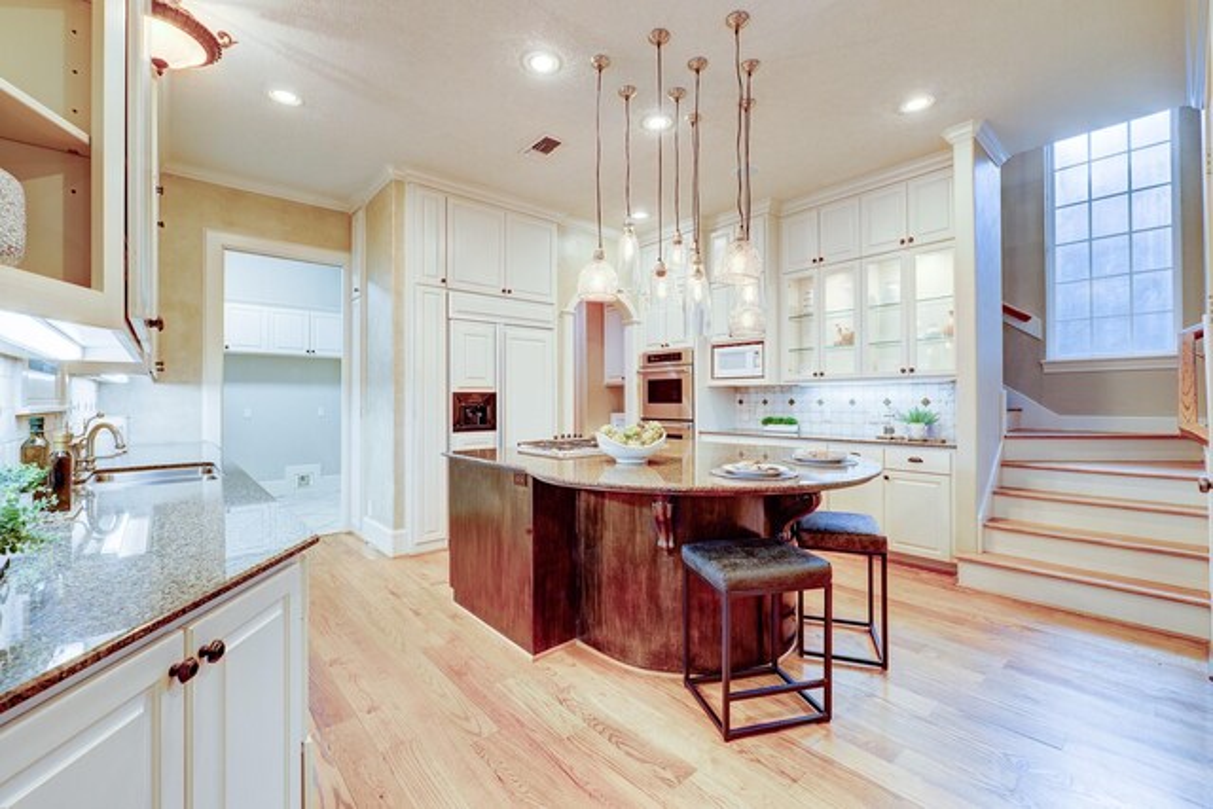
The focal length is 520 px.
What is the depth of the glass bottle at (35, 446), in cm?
147.7
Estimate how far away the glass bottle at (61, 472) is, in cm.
146.4
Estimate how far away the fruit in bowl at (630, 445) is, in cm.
244.3
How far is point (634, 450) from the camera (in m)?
2.418
